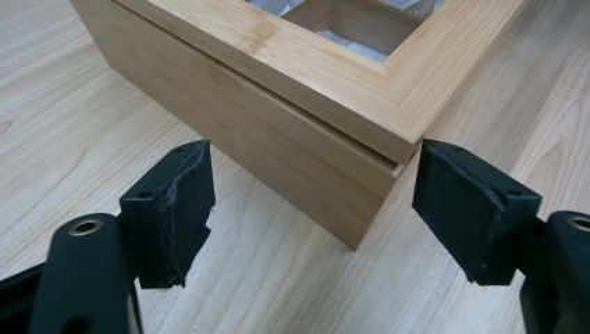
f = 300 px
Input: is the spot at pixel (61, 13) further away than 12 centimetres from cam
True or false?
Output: True
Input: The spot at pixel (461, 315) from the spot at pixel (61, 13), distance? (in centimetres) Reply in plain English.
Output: The straight-line distance between the spot at pixel (461, 315) and the spot at pixel (61, 13) is 38.2 centimetres.
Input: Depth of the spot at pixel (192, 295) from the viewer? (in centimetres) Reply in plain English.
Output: In camera coordinates, the spot at pixel (192, 295) has a depth of 14.4 centimetres.
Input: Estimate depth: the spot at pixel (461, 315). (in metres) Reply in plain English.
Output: Looking through the camera, the spot at pixel (461, 315) is about 0.139 metres away.
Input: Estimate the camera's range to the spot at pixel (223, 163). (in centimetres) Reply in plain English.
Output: The distance between the lens and the spot at pixel (223, 163) is 18.5 centimetres.
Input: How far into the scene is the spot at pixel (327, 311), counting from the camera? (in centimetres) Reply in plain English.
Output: In this image, the depth of the spot at pixel (327, 311) is roughly 14.0 centimetres.
